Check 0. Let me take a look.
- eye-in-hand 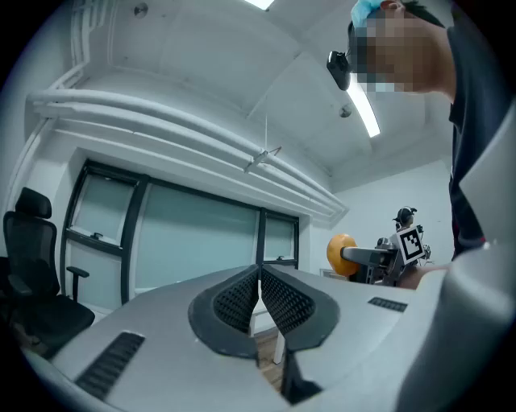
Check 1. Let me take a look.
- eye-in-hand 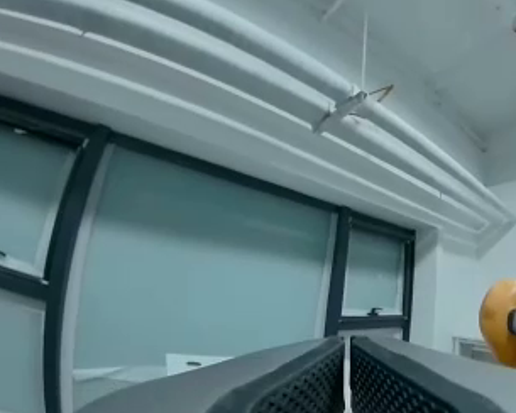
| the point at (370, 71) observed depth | 6 ft |
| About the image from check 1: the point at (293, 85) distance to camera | 4 ft |
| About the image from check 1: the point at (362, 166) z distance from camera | 6 ft |
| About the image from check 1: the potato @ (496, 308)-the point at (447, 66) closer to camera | the potato @ (496, 308) |
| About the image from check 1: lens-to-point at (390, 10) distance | 5 ft |
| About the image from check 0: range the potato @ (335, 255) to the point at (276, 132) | 8 ft |
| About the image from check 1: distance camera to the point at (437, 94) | 7 ft |
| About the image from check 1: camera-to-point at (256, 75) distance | 4 ft |
